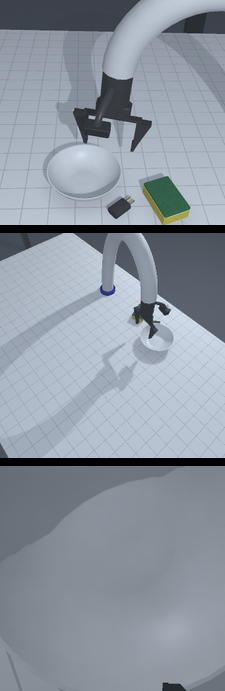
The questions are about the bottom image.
Question: What's the distance between point (94, 514) and the bowl @ (132, 550)? No need to be exact. Reply in plain English.
Answer: The vector from point (94, 514) to the bowl @ (132, 550) has a length of 0.03 metres.

Question: distance from camera to the bowl @ (132, 550)? No need to be exact. Reply in plain English.
Answer: The bowl @ (132, 550) sits 0.18 metres from the camera.

Question: How far is point (170, 669) from where the picture was taken? No need to be exact. Reply in plain English.
Answer: From the viewpoint of this photo, point (170, 669) is 0.17 metres away.

